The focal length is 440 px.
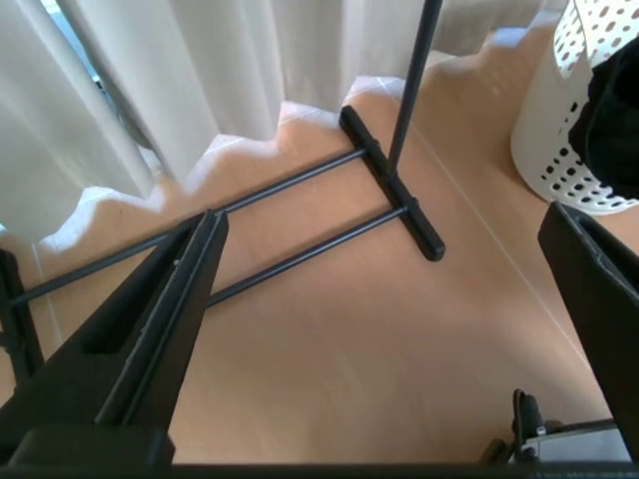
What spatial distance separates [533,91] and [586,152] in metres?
0.31

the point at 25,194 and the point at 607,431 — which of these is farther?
the point at 25,194

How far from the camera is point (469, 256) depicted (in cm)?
87.4

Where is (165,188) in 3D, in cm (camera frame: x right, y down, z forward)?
(-32.7, -11.0, 94.9)

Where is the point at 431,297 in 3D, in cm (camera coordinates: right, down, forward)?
(22.2, 11.4, 83.9)

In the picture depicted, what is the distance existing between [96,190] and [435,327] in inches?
29.44

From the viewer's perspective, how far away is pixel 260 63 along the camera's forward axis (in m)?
0.78

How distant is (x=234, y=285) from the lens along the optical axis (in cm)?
84.3

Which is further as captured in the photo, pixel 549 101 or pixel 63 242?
pixel 63 242

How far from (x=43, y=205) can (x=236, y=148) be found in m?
0.39

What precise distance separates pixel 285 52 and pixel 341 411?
27.24 inches

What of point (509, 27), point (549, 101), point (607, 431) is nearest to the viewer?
point (607, 431)

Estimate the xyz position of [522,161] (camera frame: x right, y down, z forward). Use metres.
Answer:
(0.444, -0.171, 0.915)

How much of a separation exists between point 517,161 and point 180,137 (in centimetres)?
71.4

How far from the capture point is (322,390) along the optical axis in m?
0.77

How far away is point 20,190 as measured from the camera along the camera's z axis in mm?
769

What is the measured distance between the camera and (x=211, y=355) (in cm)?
80.4

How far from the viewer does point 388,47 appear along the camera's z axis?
3.139ft

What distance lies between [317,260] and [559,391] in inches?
20.40

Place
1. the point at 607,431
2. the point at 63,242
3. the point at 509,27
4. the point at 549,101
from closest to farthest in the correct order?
the point at 607,431, the point at 549,101, the point at 63,242, the point at 509,27

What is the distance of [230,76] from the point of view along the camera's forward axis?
0.79m

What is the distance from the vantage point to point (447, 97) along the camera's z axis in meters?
1.05

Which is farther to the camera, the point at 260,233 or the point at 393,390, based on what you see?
the point at 260,233
